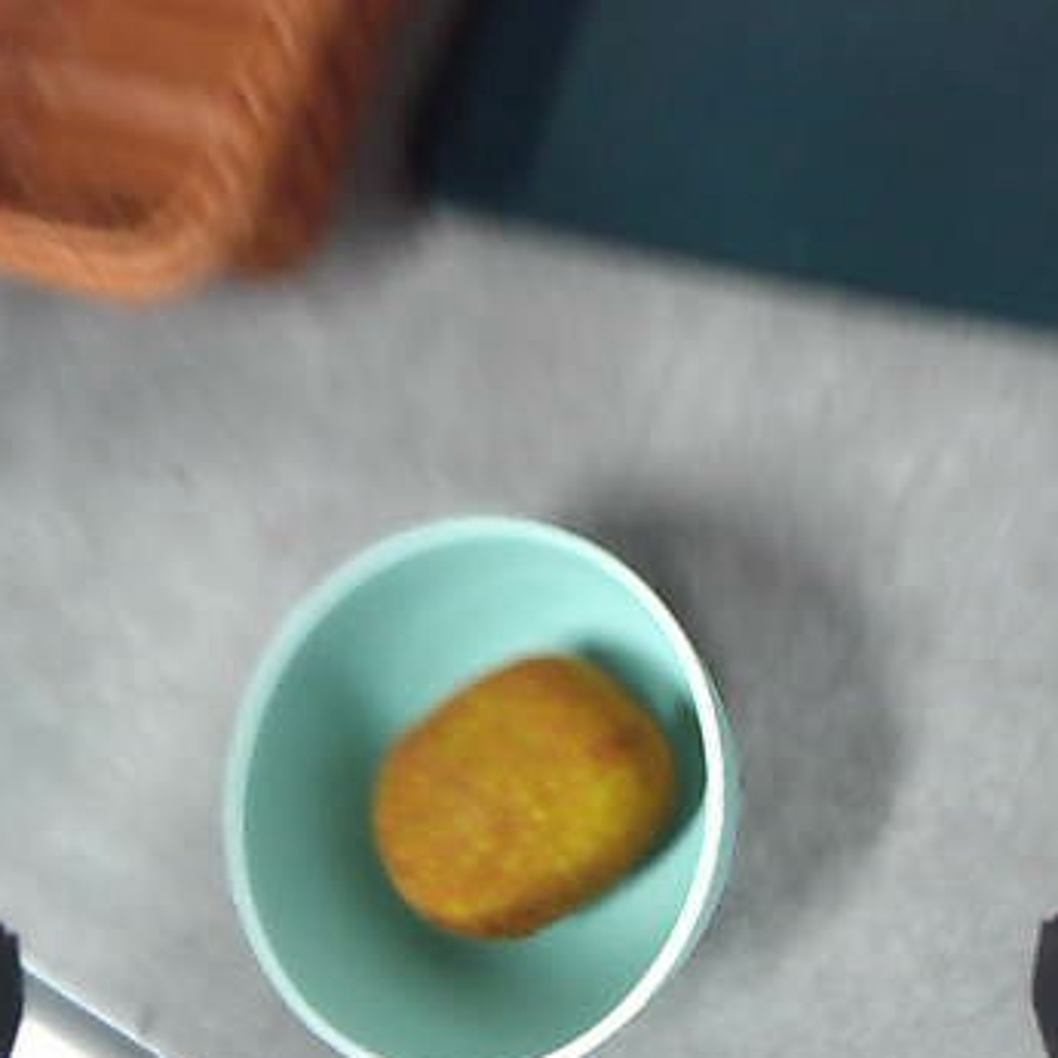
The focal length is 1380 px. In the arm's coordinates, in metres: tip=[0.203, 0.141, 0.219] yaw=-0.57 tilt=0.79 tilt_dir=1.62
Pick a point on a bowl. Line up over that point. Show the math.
Bowl: at (329, 817)
Where the gripper would land: (1002, 984)
Error right in the image ≈ -0.148 m
Error up in the image ≈ 0.036 m
Image right, in the arm's axes = (cos(yaw), sin(yaw)) = (cos(-0.57), sin(-0.57)) = (0.842, -0.540)
Image up, in the arm's axes = (-sin(yaw), cos(yaw)) = (0.540, 0.842)
Move = error right × image right + error up × image up = -0.148 × (0.842, -0.540) + 0.036 × (0.540, 0.842) = (-0.105, 0.110) m
Goal = tip + move = (0.203, 0.141) + (-0.105, 0.110) = (0.098, 0.251) m
Length of the move = √((-0.105)² + 0.110²) = 0.152 m
Lined up to begin with (within 0.02 m)? 0.152 ≥ 0.02, so no
